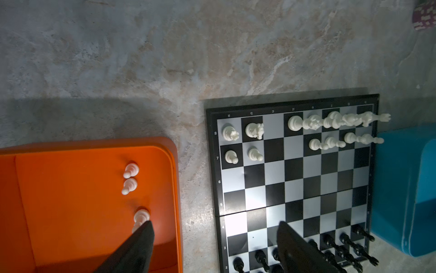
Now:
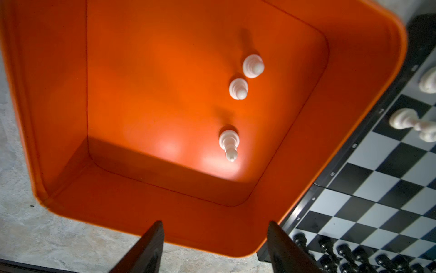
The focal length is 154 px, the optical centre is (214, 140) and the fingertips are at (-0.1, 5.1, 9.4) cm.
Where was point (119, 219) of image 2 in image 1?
out of view
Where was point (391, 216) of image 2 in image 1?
[285, 210]
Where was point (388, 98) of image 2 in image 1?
[215, 150]
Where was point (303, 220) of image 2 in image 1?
[229, 247]
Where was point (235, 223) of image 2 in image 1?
out of view
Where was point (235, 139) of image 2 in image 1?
[143, 215]
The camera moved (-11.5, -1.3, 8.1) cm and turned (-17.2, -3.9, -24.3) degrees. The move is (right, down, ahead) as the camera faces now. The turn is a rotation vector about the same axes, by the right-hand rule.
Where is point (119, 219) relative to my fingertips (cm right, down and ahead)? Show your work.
In image 1: out of view, so can't triangulate
Depth by eye: about 13.2 cm
Right of the camera: about -8.2 cm
Down from the camera: about 6.3 cm
Offset = (right, down, depth) - fingertips = (-8.2, 6.3, 13.2) - (-0.1, 5.1, 9.4) = (-8.1, 1.2, 3.8) cm
Between the fingers? no
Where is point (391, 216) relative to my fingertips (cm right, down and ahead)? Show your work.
In image 1: (285, 210)
Lens distortion: small
Corrected for the turn = (285, 210) rotated by (17.2, 3.9, 24.3) degrees = (266, 184)
Parallax in x = 266 - 391 = -125 px
Pixels from centre = 266 - 214 = 52 px
Depth = (focal length * move right - pixels from centre * move ahead) / parallax = (154 * (-11.5) - 52 * 8.1) / (-125) = (-1771 - 421.2) / (-125) = -2192.2 / (-125) = 17.5 cm
Right of the camera: about 20.3 cm
Down from the camera: about 8.1 cm
Offset = (right, down, depth) - fingertips = (20.3, 8.1, 17.5) - (-0.1, 5.1, 9.4) = (20.4, 3.0, 8.1) cm
Between the fingers? no
